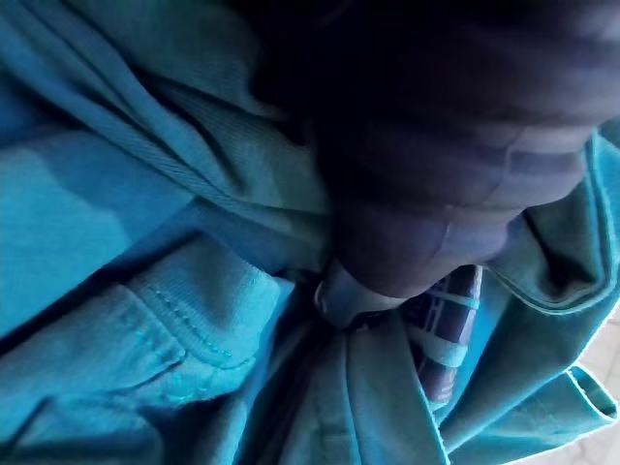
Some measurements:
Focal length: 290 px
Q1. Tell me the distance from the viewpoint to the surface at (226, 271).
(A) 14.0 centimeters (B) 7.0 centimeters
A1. B

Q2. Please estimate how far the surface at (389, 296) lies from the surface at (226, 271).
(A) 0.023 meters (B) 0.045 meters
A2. B

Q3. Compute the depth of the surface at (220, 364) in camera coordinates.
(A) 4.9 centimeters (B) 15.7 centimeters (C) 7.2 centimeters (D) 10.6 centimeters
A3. C

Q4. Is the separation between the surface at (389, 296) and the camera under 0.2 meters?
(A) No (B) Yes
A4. B

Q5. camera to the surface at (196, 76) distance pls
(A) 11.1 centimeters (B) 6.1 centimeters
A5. B

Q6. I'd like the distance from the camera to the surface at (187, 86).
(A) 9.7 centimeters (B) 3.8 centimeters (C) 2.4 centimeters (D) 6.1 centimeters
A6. D

